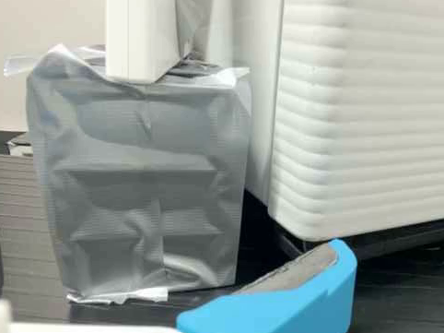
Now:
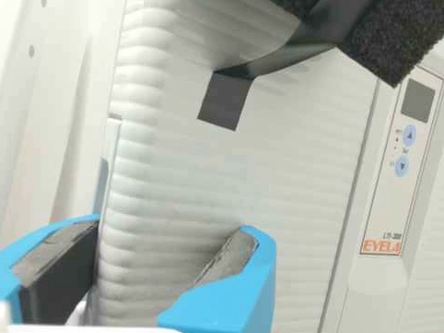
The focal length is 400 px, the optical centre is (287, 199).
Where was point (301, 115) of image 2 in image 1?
out of view
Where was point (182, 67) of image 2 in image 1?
out of view
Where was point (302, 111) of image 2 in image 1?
out of view
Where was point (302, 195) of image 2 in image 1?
out of view
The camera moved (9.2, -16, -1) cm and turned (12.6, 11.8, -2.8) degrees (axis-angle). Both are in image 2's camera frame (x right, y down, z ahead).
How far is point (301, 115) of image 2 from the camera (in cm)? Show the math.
In image 1: out of view, so can't triangulate
Estimated depth ≈ 13.7 cm
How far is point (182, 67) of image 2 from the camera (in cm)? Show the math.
In image 1: out of view, so can't triangulate
Estimated depth ≈ 11.2 cm
